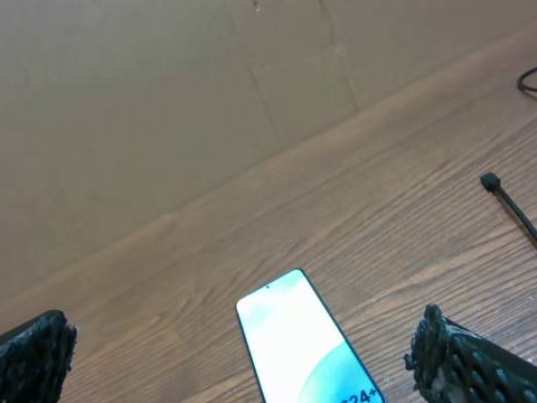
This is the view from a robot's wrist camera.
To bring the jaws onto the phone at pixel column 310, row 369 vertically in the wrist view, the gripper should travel 153 mm down.
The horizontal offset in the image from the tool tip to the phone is 46 mm to the right.
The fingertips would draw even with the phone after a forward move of 112 mm.
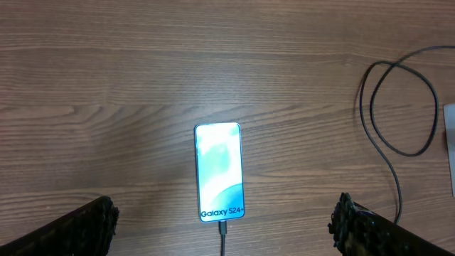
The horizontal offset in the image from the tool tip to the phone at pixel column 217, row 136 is 18 mm to the left.
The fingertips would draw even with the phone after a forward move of 264 mm.
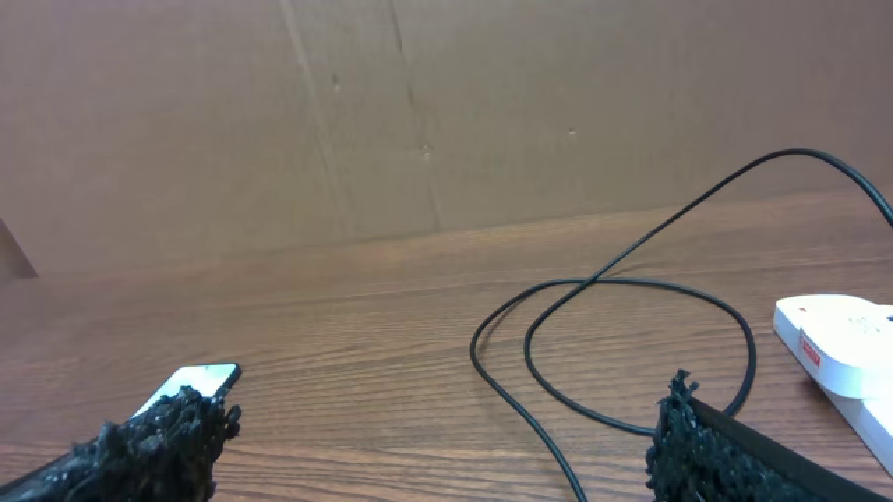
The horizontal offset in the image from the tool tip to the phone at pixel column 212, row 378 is 222 mm to the left.
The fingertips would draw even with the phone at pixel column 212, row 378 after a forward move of 268 mm.
